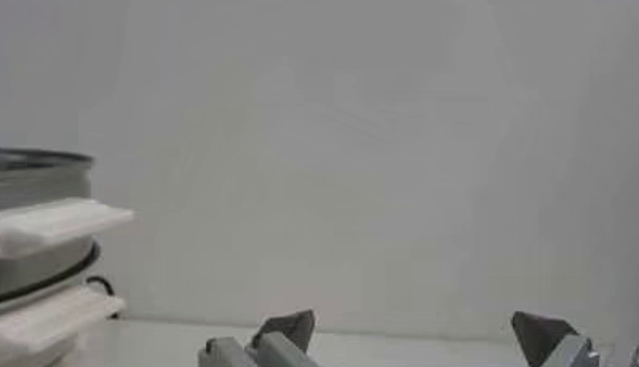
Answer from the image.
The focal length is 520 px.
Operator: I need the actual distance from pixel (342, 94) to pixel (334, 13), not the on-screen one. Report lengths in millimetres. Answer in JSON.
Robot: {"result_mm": 91}
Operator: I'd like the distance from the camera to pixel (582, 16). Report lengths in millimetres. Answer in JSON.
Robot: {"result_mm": 543}
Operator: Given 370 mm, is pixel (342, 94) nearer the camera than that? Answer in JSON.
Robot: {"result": false}
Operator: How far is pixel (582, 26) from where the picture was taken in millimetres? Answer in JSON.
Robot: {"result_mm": 544}
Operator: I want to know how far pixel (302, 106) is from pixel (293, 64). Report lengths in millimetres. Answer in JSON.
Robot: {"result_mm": 48}
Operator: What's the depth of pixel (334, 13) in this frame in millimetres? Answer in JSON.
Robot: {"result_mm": 599}
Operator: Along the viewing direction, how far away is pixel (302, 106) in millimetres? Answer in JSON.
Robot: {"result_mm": 617}
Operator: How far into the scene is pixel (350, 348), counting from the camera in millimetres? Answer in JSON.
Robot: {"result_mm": 595}
